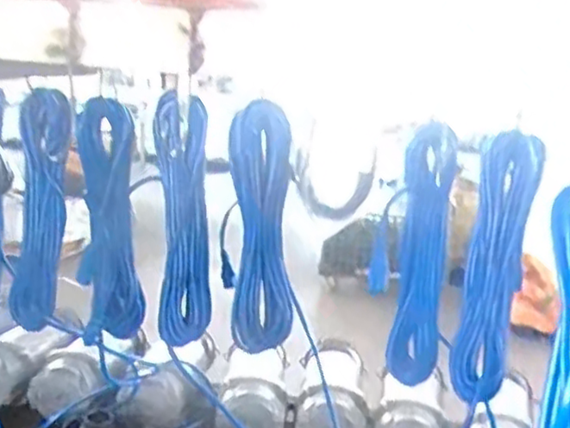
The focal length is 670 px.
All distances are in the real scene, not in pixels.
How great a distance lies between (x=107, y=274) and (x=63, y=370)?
1.121 ft

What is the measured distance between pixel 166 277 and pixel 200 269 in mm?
55

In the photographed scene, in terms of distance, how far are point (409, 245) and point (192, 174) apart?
1.017ft

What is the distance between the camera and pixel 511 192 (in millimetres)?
850

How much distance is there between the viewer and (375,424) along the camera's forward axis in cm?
114.2

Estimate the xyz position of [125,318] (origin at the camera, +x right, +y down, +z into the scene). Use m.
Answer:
(-0.234, 0.154, 0.983)

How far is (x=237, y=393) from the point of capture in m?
1.160

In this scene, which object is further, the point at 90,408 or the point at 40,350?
the point at 40,350

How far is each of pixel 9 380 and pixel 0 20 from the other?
76.3 centimetres

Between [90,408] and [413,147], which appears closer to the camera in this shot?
[413,147]

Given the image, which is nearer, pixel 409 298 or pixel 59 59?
pixel 59 59

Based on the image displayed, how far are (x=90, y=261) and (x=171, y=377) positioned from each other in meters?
0.316

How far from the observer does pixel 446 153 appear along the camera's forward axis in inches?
34.36

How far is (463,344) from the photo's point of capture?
879 millimetres

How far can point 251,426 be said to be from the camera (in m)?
1.150

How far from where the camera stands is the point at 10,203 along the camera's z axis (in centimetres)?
99.5

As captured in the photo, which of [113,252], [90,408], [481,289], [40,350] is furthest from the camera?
[40,350]

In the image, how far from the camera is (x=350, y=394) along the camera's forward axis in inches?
45.73

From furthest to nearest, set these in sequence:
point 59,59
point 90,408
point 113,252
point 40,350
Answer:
point 40,350 → point 90,408 → point 113,252 → point 59,59

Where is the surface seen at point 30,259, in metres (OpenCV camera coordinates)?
(-0.351, 0.062, 0.921)

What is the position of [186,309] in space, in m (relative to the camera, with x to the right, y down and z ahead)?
(-0.140, 0.135, 0.955)

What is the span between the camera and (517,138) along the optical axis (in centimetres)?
83.8

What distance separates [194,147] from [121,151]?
0.105 metres
